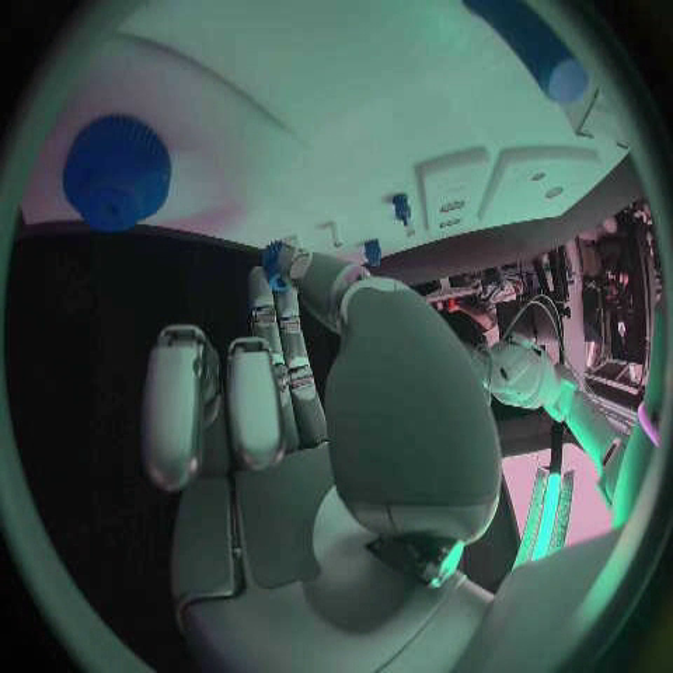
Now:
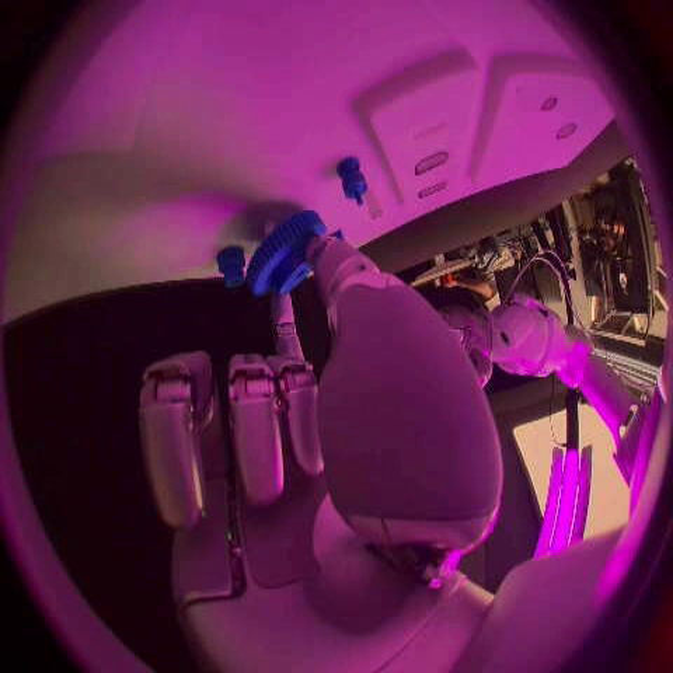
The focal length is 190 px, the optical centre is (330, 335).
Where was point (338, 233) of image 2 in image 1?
[375, 241]
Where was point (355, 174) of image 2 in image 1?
[403, 205]
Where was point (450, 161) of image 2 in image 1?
[465, 207]
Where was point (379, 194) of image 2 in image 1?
[414, 220]
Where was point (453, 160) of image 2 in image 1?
[467, 206]
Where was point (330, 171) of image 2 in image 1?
[386, 201]
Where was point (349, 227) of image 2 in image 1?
[384, 239]
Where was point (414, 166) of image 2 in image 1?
[440, 206]
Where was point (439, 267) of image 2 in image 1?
[443, 290]
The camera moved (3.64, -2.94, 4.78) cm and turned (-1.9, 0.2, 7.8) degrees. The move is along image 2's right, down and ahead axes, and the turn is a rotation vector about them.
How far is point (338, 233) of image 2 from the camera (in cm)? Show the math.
In image 1: (375, 241)
Lens distortion: too large to triangulate
Depth by eye ≈ 17.4 cm
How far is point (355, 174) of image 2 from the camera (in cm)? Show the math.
In image 1: (403, 205)
Lens distortion: too large to triangulate
Depth by eye ≈ 8.9 cm
